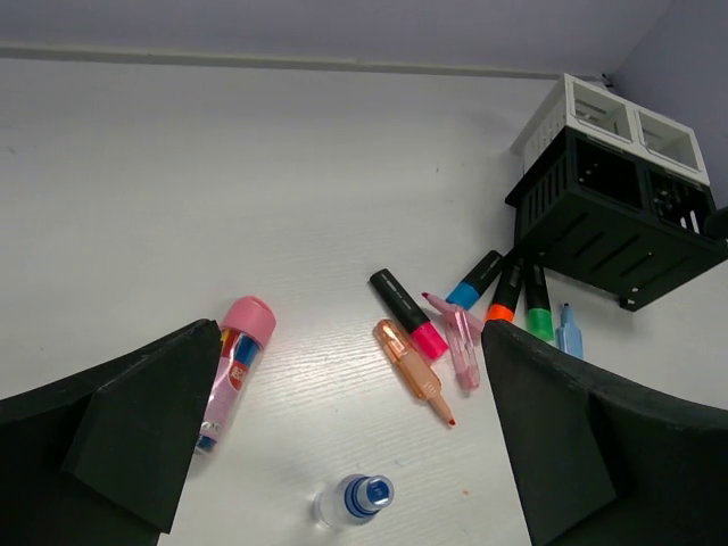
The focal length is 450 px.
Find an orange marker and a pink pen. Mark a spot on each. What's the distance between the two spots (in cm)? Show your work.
Orange marker: pixel (421, 378), depth ≈ 41.6 cm
Pink pen: pixel (463, 327), depth ≈ 45.3 cm
Gap in the image plane ≈ 6.4 cm
Depth gap = 45.3 - 41.6 = 3.7 cm
Total distance = sqrt(gap in the image plane^2 + depth gap^2) = sqrt(6.4^2 + 3.7^2) = 7.4 cm
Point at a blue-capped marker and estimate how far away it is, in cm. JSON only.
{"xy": [484, 273], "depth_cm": 50.2}
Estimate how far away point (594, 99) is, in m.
0.545
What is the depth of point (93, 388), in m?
0.087
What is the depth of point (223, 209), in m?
0.458
